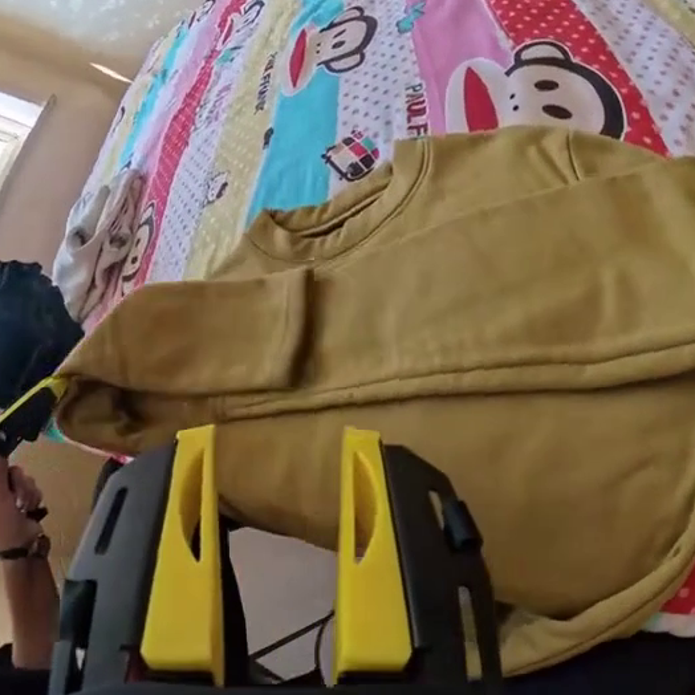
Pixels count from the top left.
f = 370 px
Input: Please identify which of pixel (x=589, y=468) and pixel (x=354, y=397) is nearest the camera. Tell me briefly.
Output: Pixel (x=589, y=468) is in front.
